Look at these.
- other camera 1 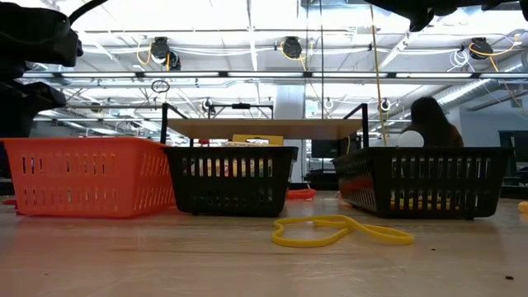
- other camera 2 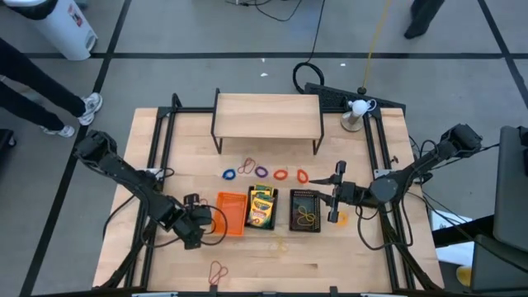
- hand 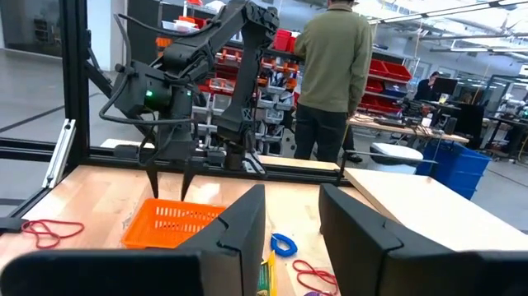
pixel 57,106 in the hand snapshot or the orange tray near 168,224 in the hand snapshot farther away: pixel 57,106 in the hand snapshot
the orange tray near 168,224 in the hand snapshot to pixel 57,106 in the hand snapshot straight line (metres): 3.66
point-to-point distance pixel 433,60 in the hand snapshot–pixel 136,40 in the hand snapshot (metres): 4.80
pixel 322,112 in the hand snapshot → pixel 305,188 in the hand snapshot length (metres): 0.89
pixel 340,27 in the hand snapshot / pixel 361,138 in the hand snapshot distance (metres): 2.24
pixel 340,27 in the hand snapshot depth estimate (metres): 1.40
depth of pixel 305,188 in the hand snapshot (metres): 0.72
